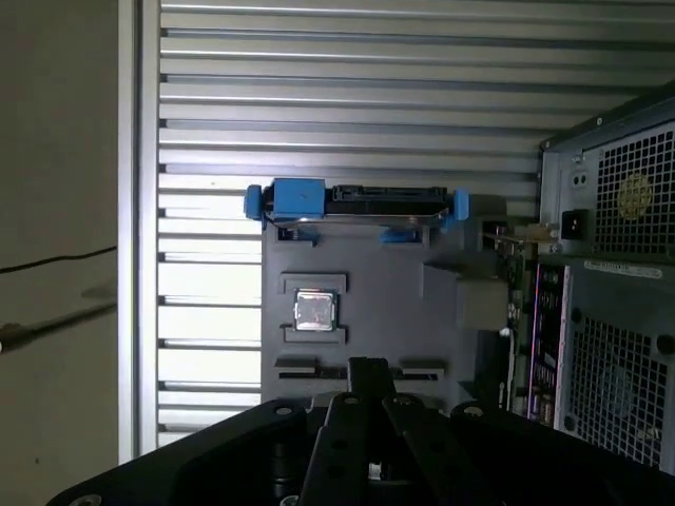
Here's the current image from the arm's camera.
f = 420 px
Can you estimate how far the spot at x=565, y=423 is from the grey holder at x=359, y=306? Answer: 18.4 centimetres
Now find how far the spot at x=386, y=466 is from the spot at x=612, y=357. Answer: 22.5 centimetres
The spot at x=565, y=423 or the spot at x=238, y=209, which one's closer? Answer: the spot at x=565, y=423
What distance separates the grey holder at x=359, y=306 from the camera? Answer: 36.8 centimetres
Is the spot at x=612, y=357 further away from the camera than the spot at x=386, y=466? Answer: yes
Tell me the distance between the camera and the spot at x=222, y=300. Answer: 37.7 centimetres
